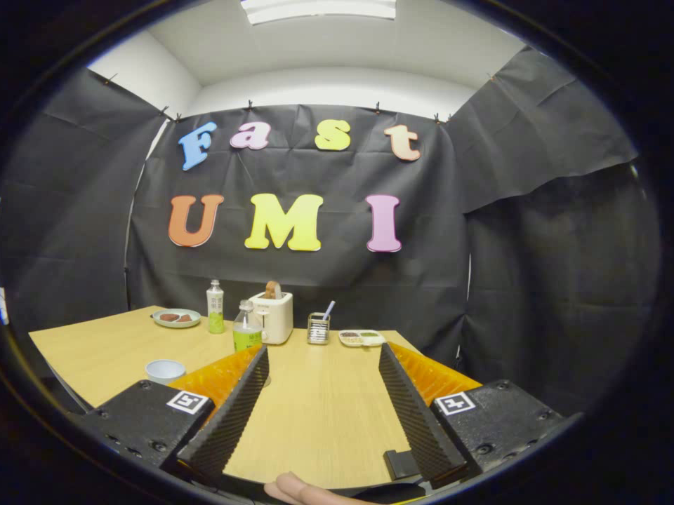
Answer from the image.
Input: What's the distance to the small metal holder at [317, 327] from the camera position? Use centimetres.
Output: 73.5
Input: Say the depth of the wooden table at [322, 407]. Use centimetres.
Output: 33.9
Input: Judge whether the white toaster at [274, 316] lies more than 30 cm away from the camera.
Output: Yes.
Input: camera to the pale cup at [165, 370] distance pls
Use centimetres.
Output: 25.8
